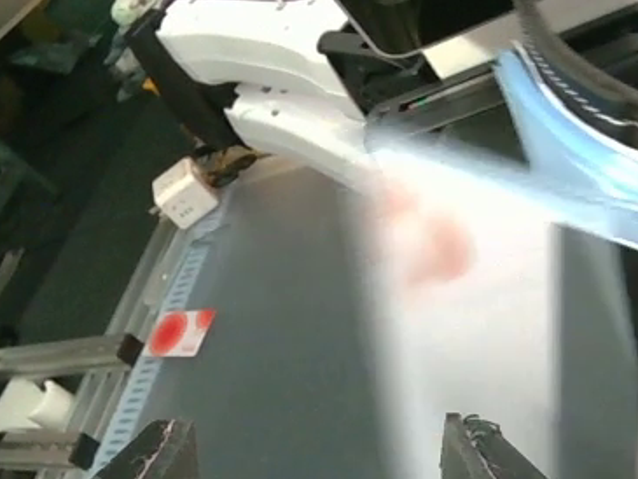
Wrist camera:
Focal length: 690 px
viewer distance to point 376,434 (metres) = 0.507
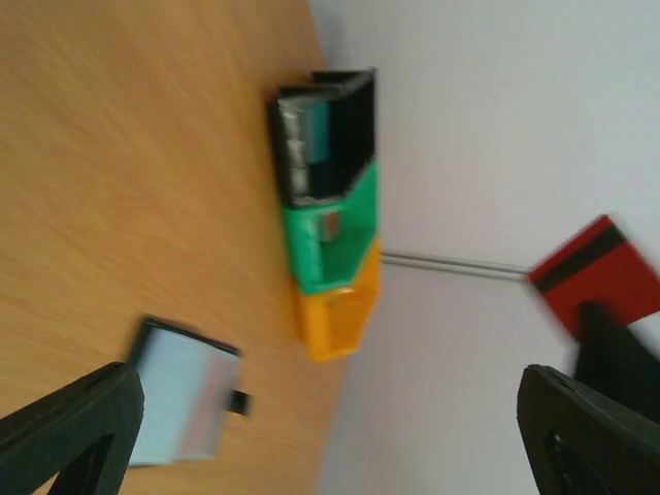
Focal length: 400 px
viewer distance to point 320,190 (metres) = 0.467
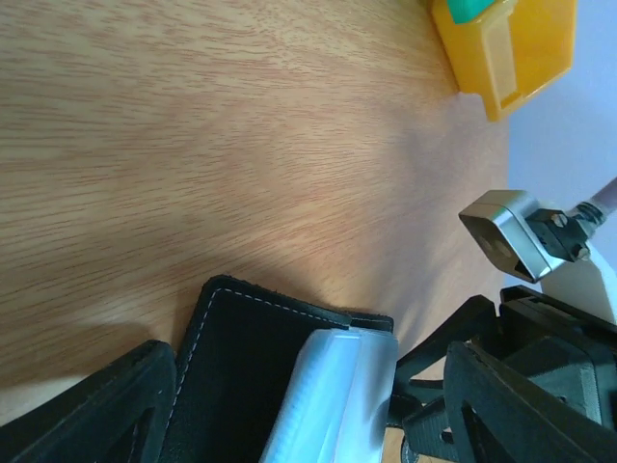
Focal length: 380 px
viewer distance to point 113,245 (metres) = 0.086
